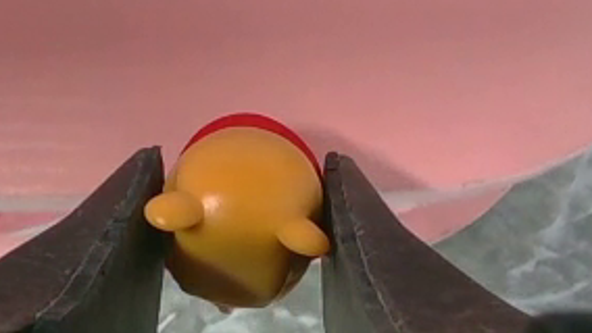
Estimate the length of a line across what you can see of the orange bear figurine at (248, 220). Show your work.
Actual size ≈ 2.4 cm
Endpoints: (183, 152), (301, 276)
Apparent size = √((301 − 183)² + (276 − 152)²) = 171 px
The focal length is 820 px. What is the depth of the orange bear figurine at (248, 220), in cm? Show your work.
Distance from the camera = focal length × actual size / apparent size = 820 × 2.4 / 171 = 11.5 cm
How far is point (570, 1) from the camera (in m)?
0.172
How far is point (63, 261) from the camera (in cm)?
9.2
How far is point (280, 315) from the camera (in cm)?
33.9
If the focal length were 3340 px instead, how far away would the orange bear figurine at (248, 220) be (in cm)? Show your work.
Distance from the camera = focal length × actual size / apparent size = 3340 × 2.4 / 171 = 46.9 cm
